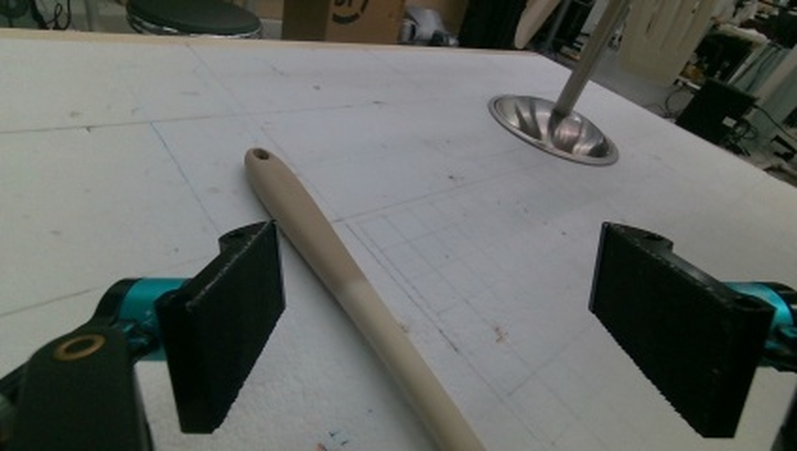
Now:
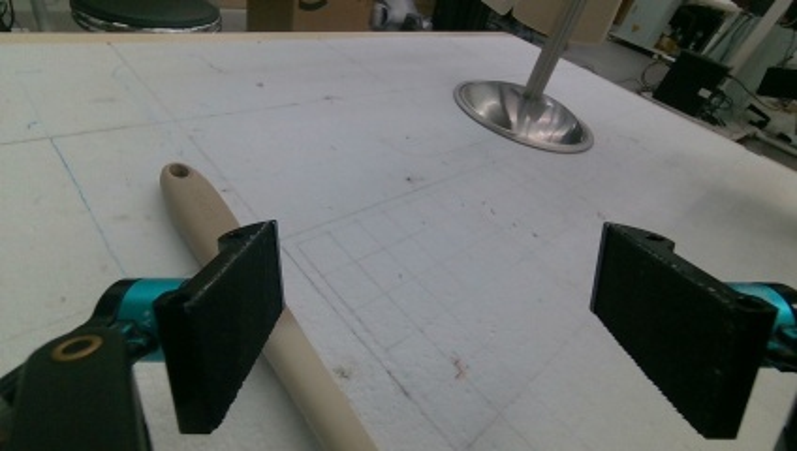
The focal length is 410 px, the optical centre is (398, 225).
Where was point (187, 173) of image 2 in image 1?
[267, 157]
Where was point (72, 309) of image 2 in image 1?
[184, 257]
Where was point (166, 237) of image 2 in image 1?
[251, 209]
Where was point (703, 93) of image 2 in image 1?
[728, 121]
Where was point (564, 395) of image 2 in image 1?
[590, 365]
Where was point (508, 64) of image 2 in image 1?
[538, 82]
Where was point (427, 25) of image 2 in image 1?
[454, 42]
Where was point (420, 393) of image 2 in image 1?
[467, 350]
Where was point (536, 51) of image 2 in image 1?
[566, 72]
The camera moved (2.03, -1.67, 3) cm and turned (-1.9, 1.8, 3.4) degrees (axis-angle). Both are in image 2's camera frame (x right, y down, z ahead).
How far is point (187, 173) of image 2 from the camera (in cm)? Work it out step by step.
Same point in image 1: (267, 157)
Lens distortion: small
Corrected for the turn = (267, 157) rotated by (1.9, -1.8, -3.4) degrees = (248, 151)
Parallax in x = 248 - 187 = 61 px
Pixels from centre = 248 - 398 = -150 px
Depth = (focal length * move right - pixels from centre * move ahead) / parallax = (410 * 2.03 - (-150) * 3) / 61 = (832.3 - (-450)) / 61 = 1282.3 / 61 = 21.0 cm
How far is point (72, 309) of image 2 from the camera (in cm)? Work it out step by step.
Same point in image 1: (184, 257)
Lens distortion: small
Corrected for the turn = (184, 257) rotated by (1.9, -1.8, -3.4) degrees = (170, 257)
Parallax in x = 170 - 72 = 98 px
Pixels from centre = 170 - 398 = -228 px
Depth = (focal length * move right - pixels from centre * move ahead) / parallax = (410 * 2.03 - (-228) * 3) / 98 = (832.3 - (-684)) / 98 = 1516.3 / 98 = 15.5 cm
